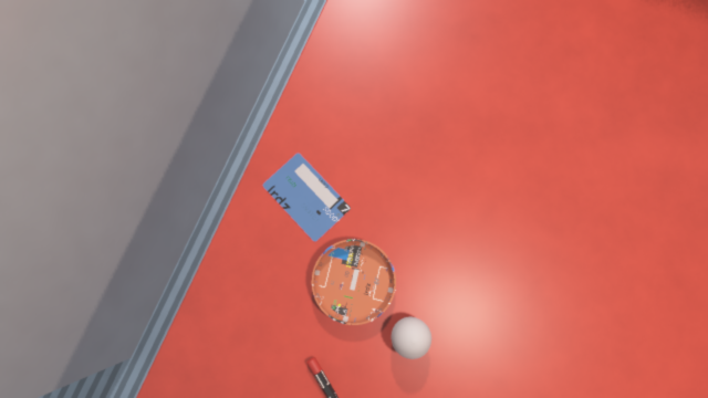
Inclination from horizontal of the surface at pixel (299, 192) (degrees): 0
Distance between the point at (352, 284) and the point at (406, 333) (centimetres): 8
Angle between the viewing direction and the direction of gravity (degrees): 8
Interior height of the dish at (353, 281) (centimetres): 1
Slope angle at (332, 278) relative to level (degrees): 0
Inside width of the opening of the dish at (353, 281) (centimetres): 8
